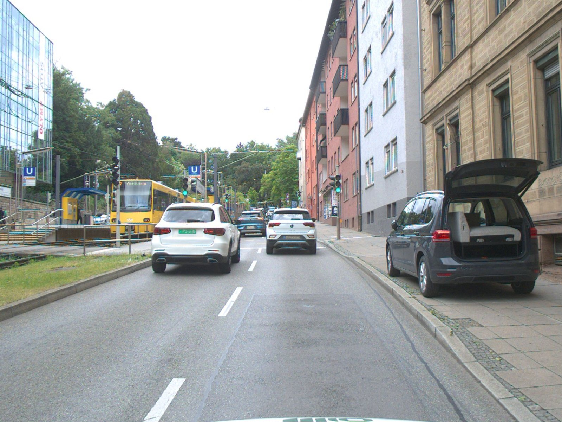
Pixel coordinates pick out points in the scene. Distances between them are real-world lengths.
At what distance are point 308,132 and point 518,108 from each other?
61.2 metres

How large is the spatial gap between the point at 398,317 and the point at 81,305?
16.5 ft

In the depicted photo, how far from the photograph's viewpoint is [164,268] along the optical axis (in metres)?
12.8

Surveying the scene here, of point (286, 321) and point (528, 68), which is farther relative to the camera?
point (528, 68)

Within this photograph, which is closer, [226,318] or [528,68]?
[226,318]

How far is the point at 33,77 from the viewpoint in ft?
185

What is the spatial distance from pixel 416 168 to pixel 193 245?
12140 mm

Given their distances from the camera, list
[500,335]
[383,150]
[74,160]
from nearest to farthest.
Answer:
[500,335] < [383,150] < [74,160]

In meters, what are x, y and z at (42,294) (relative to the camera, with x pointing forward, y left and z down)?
(9.31, 3.85, 1.29)

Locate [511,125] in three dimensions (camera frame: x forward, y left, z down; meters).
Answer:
(12.87, -5.30, -1.88)

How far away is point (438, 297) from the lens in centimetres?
897

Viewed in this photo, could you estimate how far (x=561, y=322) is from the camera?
690 cm

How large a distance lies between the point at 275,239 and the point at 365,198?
44.2ft

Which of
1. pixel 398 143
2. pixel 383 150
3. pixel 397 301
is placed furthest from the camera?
pixel 383 150

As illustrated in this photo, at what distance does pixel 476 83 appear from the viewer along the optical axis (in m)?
14.3

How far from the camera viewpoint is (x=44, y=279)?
11.5 m

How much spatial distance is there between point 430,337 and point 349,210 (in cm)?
3090

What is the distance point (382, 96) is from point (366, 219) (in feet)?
24.0

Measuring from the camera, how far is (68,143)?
214 ft

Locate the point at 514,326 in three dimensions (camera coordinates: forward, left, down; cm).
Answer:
(677, -282, 133)

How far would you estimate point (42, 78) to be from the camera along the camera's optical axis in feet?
193

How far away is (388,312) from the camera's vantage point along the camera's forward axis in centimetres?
875

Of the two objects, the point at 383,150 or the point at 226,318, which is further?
the point at 383,150
